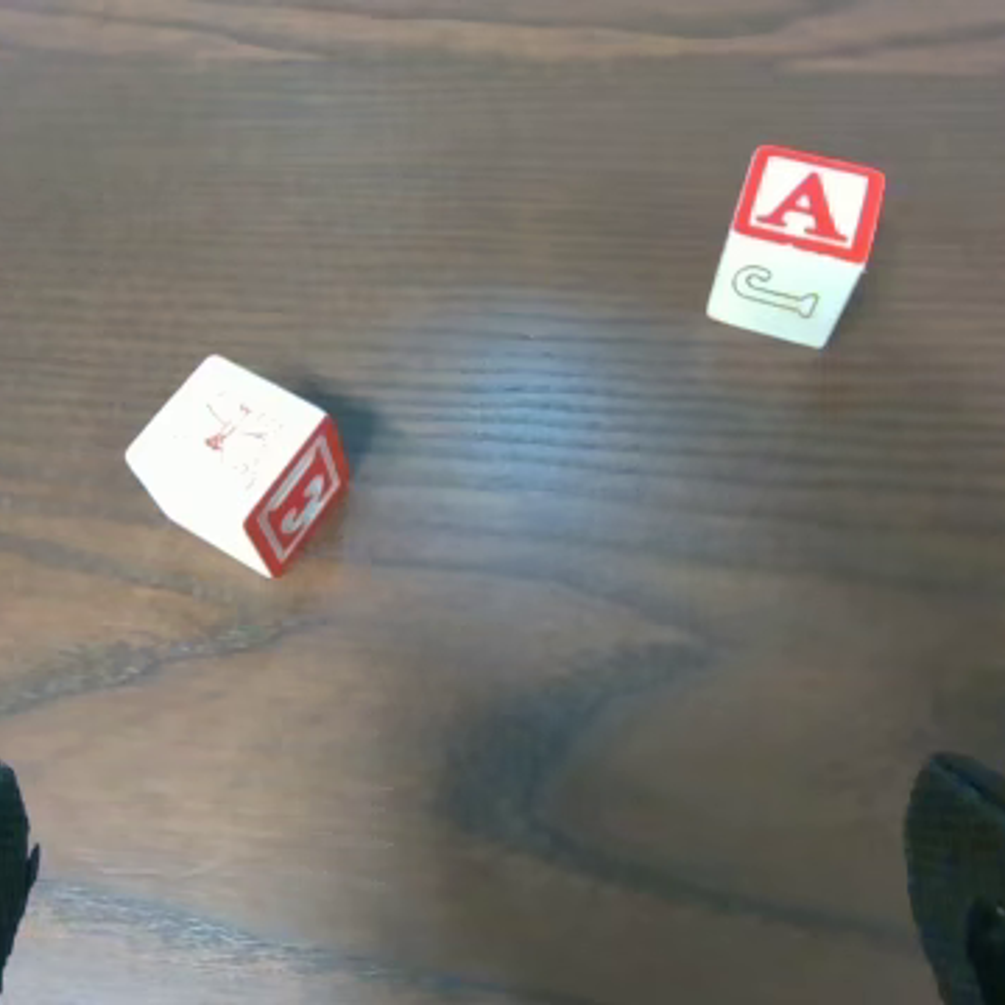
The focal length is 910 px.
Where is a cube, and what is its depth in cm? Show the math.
Pixel: (233, 459)
Edge pixels: (161, 408), (322, 515)
Size in the image = sqrt((322 - 161)**2 + (515 - 408)**2) = 193 px
Physical size ~ 4.0 cm
Distance from the camera = focal length * physical size / size in the image = 910 * 4.0 / 193 = 18.9 cm
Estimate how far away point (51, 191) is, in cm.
25.7
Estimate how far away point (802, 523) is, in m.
0.198
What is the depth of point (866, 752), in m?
0.175
